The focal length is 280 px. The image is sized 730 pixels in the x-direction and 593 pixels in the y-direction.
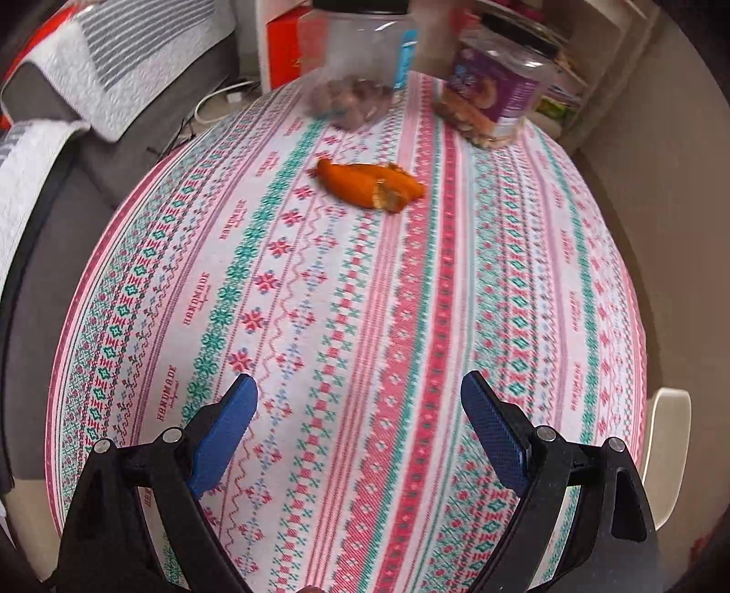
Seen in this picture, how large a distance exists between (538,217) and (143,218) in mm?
394

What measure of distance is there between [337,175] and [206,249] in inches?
4.69

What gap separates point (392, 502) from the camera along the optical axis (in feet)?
0.469

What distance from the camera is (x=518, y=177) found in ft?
0.842

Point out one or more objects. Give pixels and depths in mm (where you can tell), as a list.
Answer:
- blue label (406, 59)
- orange peel (369, 184): 204 mm
- purple label (497, 86): 196 mm

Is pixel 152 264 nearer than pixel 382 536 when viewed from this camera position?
No

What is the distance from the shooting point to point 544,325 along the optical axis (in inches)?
7.77

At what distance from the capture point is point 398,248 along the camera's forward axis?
209mm

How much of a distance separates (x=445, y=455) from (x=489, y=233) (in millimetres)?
186

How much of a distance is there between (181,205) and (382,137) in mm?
210

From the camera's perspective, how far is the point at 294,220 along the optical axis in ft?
0.682

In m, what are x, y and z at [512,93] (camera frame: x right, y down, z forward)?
(0.155, -0.210, 0.191)

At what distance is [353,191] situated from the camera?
207 millimetres

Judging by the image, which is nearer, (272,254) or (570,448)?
(570,448)

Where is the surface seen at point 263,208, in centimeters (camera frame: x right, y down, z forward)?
(-7.8, -7.6, 21.1)

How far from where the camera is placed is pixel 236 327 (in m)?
0.173

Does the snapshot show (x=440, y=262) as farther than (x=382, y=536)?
Yes

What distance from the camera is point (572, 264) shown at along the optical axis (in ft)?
0.732
